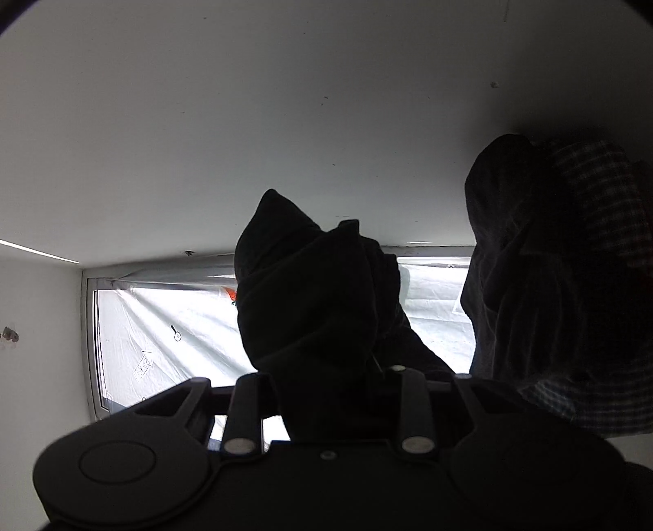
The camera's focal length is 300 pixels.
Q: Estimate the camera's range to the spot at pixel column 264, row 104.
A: 0.192 m
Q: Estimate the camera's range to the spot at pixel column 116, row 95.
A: 0.150 m
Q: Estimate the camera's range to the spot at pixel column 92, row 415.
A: 0.944 m
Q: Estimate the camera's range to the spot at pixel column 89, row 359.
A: 0.941 m
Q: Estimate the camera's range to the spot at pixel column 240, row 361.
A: 0.725 m
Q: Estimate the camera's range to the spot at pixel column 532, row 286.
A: 0.192 m
